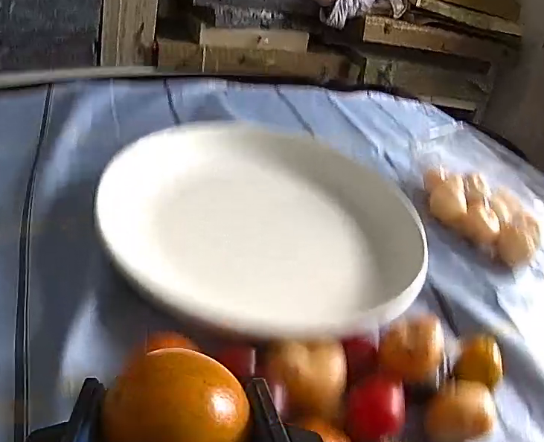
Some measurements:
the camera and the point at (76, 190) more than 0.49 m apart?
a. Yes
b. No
b.
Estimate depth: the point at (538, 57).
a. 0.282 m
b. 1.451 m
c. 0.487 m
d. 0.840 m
b.
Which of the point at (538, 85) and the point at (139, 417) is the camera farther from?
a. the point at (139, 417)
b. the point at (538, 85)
b.
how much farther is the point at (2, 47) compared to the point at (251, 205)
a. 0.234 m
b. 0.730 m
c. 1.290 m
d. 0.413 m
b.
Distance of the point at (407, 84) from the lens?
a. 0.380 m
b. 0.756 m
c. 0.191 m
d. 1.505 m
d.
